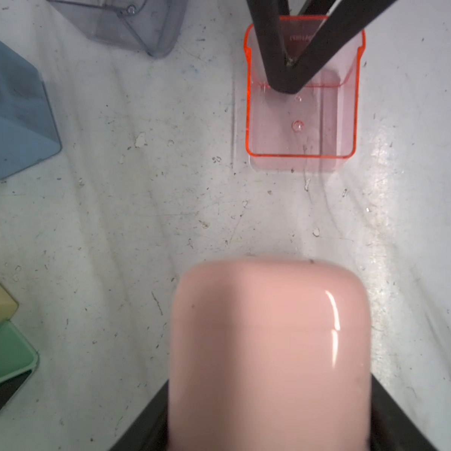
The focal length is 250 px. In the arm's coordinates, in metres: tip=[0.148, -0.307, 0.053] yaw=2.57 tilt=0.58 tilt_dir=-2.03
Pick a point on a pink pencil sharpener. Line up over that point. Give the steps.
Pink pencil sharpener: pixel (270, 343)
Going straight down, the gripper lands at: (261, 370)
Offset right in the picture: about 0.004 m
Offset up in the picture: about 0.022 m
Picture right, in the arm's axes = (cos(yaw), sin(yaw)) = (cos(2.57), sin(2.57)) = (-0.841, 0.541)
Picture up, in the arm's axes = (-sin(yaw), cos(yaw)) = (-0.541, -0.841)
Move = offset right * picture right + offset up * picture up = 0.004 * (-0.841, 0.541) + 0.022 * (-0.541, -0.841) = (-0.015, -0.016) m
Goal = tip + move = (0.148, -0.307) + (-0.015, -0.016) = (0.133, -0.323) m
Length of the move = sqrt((-0.015)^2 + (-0.016)^2) = 0.022 m
Lined up before the move (within 0.02 m)? 0.022 >= 0.02, so no
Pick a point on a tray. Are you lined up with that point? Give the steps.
Tray: pixel (301, 133)
Going straight down, the gripper lands at: (261, 370)
Offset right in the picture: about 0.019 m
Offset up in the picture: about 0.103 m
Picture right, in the arm's axes = (cos(yaw), sin(yaw)) = (cos(2.57), sin(2.57)) = (-0.841, 0.541)
Picture up, in the arm's axes = (-sin(yaw), cos(yaw)) = (-0.541, -0.841)
Move = offset right * picture right + offset up * picture up = 0.019 * (-0.841, 0.541) + 0.103 * (-0.541, -0.841) = (-0.072, -0.076) m
Goal = tip + move = (0.148, -0.307) + (-0.072, -0.076) = (0.076, -0.383) m
Length of the move = sqrt((-0.072)^2 + (-0.076)^2) = 0.105 m
Lined up (within 0.02 m)? 0.105 >= 0.02, so no
